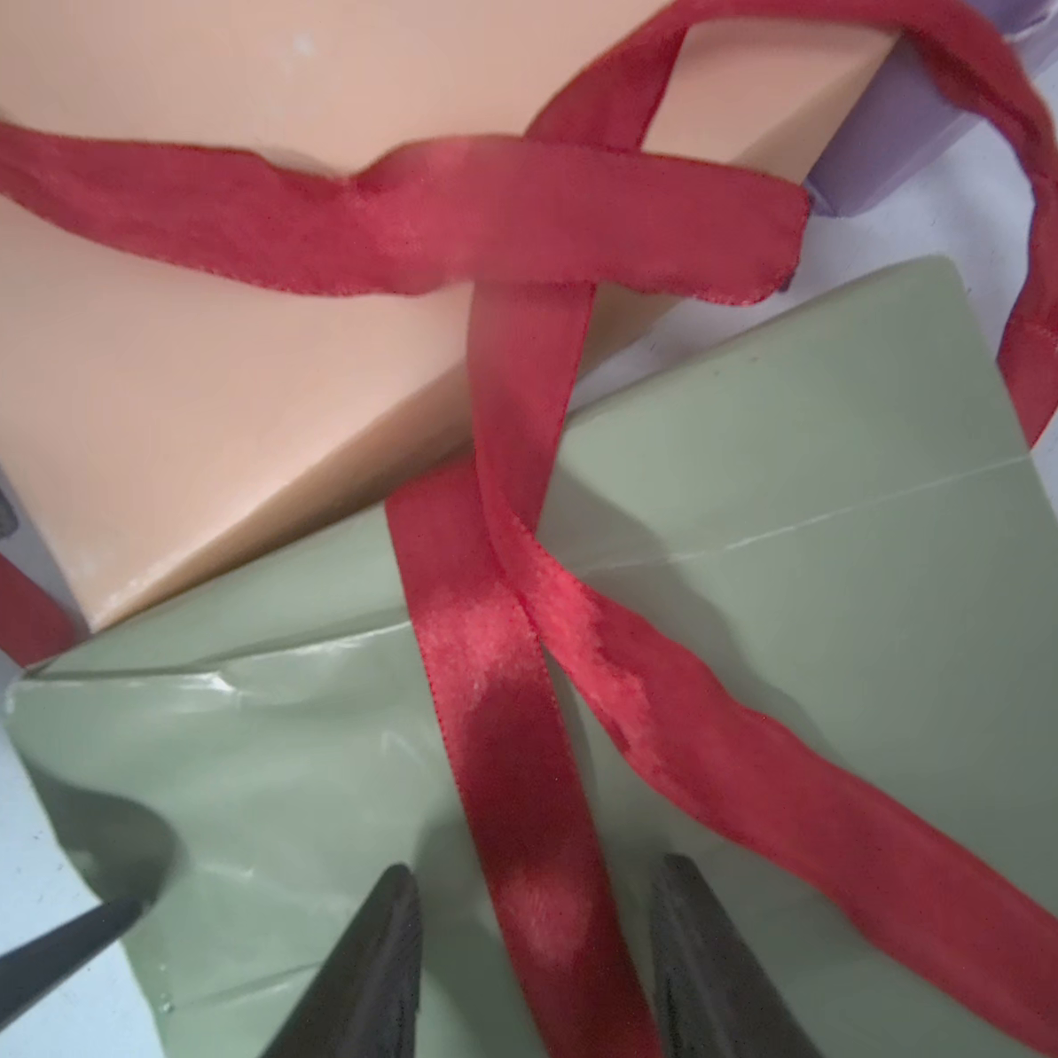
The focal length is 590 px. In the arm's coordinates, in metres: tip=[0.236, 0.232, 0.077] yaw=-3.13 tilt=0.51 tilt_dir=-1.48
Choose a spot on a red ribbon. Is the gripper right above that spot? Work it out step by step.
Red ribbon: at (547, 212)
Where the gripper would land: (521, 884)
Error right in the picture ≈ 0.004 m
Error up in the picture ≈ 0.103 m
Picture right, in the arm's axes = (cos(yaw), sin(yaw)) = (cos(-3.13), sin(-3.13)) = (-1.000, -0.012)
Picture up, in the arm's axes = (-sin(yaw), cos(yaw)) = (0.012, -1.000)
Move = error right * picture right + error up * picture up = 0.004 * (-1.000, -0.012) + 0.103 * (0.012, -1.000) = (-0.003, -0.103) m
Target = tip + move = (0.236, 0.232) + (-0.003, -0.103) = (0.233, 0.129) m
Distance to move = sqrt((-0.003)^2 + (-0.103)^2) = 0.103 m
Lined up (within 0.02 m)? 0.103 >= 0.02, so no
